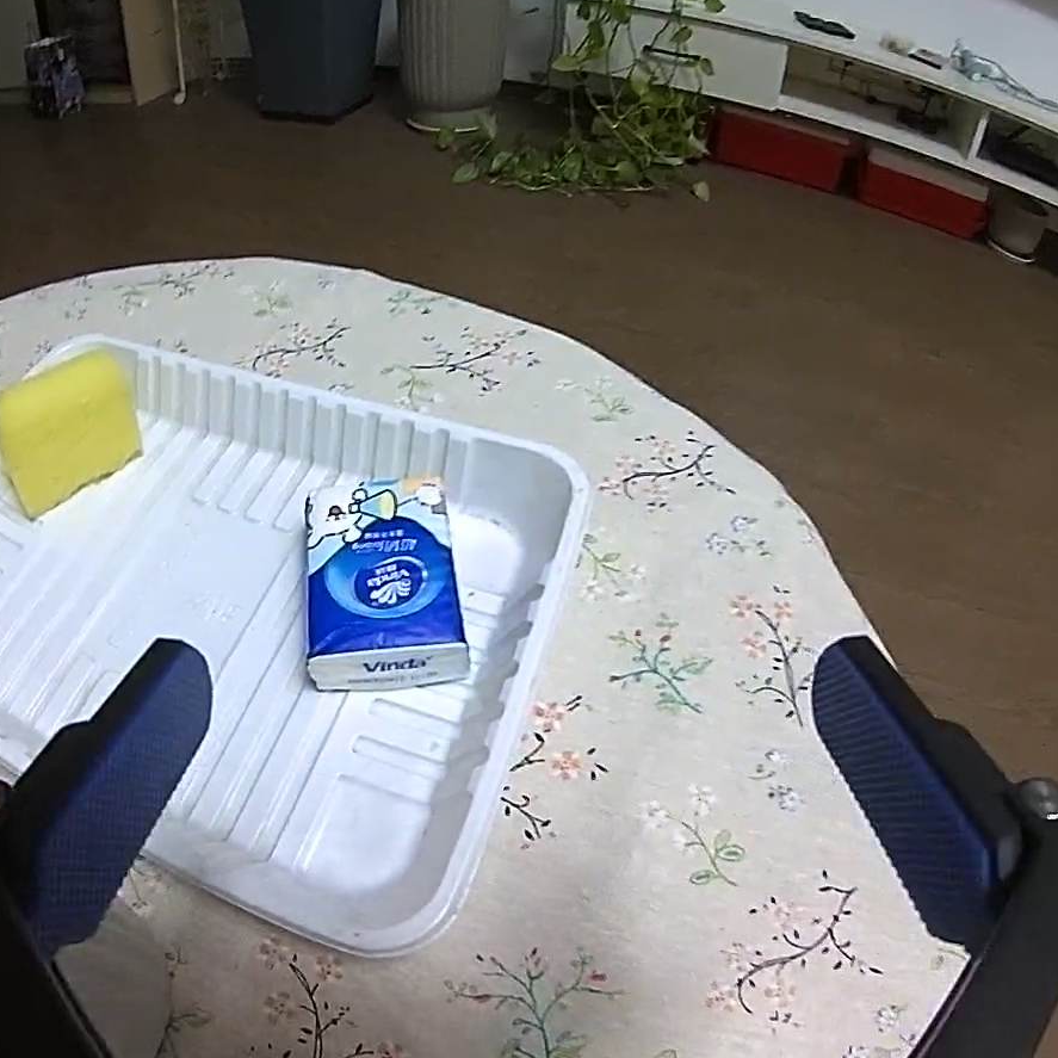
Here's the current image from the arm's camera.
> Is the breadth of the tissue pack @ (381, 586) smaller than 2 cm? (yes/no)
no
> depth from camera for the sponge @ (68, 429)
about 26.6 cm
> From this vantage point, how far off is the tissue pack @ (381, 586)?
about 23.4 cm
